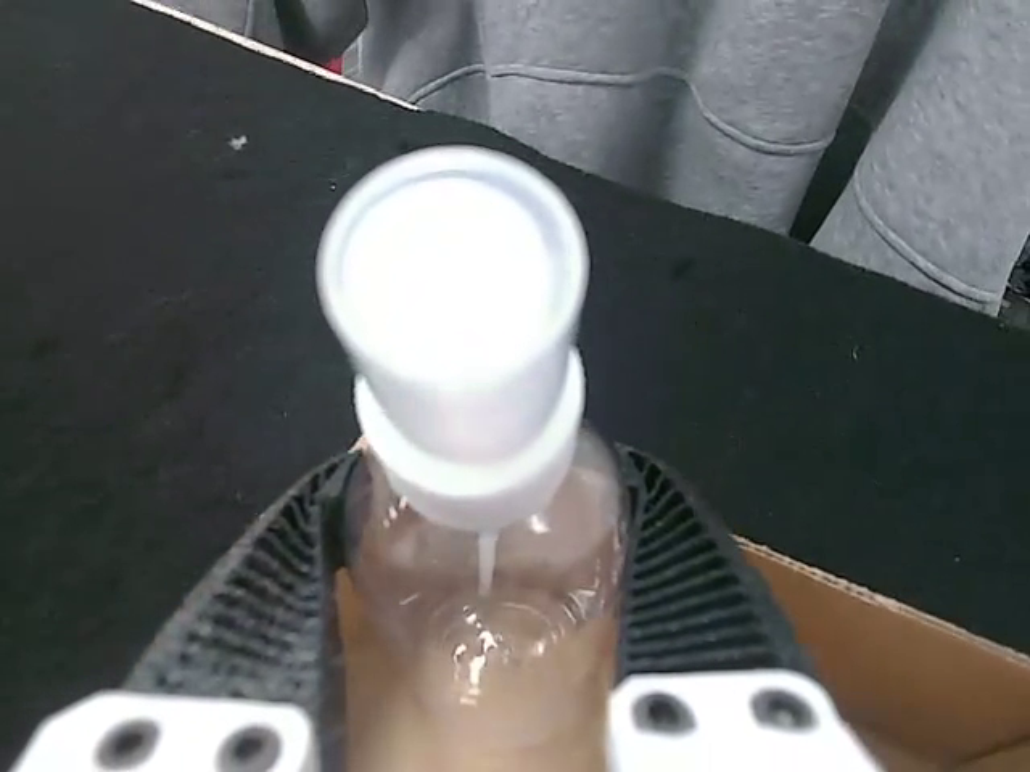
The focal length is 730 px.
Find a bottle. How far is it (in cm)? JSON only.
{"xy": [488, 502], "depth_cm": 9.5}
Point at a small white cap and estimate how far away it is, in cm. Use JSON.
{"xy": [453, 253], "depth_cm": 7.7}
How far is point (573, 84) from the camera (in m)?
0.49
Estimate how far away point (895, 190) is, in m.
0.48
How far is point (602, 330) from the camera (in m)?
0.27
